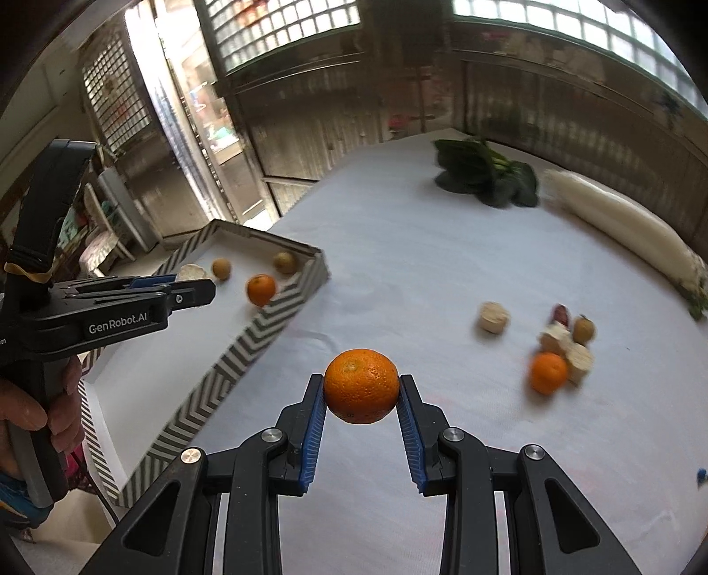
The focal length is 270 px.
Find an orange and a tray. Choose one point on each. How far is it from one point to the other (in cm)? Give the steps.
Orange: at (359, 378), depth ≈ 10.6 cm
Tray: at (138, 418), depth ≈ 21.1 cm
Offset across the image ≈ 25.4 cm
Depth offset = 21.1 - 10.6 = 10.5 cm
Total distance = √(offset across the image² + depth offset²) = √(25.4² + 10.5²) = 27.5 cm
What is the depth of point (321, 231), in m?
0.337
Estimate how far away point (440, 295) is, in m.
0.245
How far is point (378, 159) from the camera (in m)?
0.456
